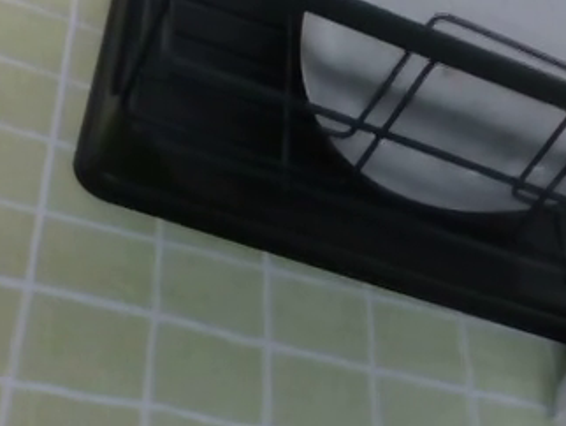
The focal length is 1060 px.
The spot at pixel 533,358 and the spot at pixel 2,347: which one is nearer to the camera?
spot at pixel 2,347

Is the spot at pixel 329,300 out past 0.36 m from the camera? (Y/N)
Y

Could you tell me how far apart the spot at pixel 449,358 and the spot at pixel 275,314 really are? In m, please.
0.086

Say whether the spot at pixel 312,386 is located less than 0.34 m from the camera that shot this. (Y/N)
N

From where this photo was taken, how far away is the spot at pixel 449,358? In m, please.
0.485

